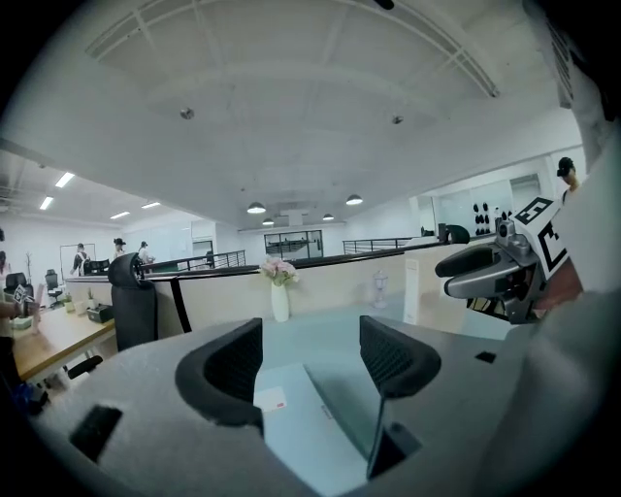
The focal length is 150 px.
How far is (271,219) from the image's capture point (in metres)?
6.38

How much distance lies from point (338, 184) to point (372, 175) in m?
1.31

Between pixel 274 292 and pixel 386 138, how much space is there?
13.807 ft

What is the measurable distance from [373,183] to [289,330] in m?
5.28

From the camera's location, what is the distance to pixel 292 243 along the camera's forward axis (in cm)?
759.8

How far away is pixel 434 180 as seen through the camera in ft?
8.63

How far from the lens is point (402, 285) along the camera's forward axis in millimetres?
816

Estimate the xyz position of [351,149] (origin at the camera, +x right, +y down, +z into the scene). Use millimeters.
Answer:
(1098, -2568, 3396)

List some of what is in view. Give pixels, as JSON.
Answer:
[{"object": "box", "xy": [305, 413]}]

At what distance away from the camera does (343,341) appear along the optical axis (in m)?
0.46

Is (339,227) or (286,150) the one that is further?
(339,227)

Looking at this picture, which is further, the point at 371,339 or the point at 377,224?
the point at 377,224

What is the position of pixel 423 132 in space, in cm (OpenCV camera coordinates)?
(259.4, -261.8, 232.2)

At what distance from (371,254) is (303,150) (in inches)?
141.94

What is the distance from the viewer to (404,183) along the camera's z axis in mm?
3498

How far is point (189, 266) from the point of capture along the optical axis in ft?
9.39

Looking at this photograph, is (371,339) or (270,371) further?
(270,371)

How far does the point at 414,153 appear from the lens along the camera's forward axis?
2.78 metres
